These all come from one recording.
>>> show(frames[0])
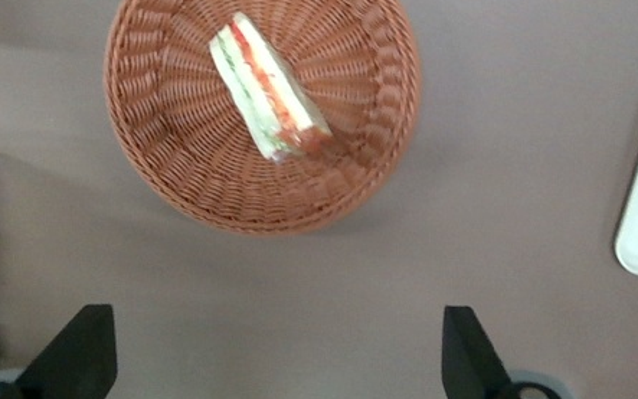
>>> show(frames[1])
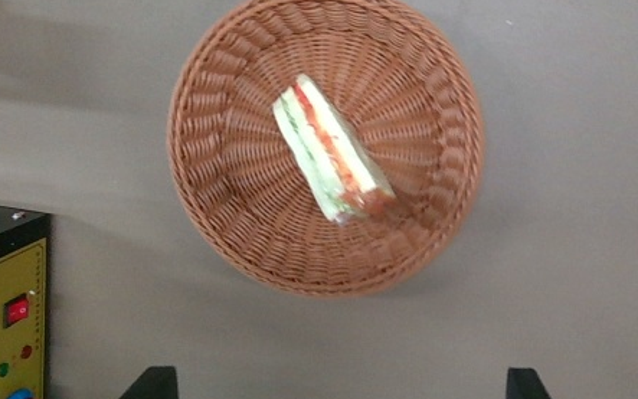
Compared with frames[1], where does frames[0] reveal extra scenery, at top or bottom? bottom
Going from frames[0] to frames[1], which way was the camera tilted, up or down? up
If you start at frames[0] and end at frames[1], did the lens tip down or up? up
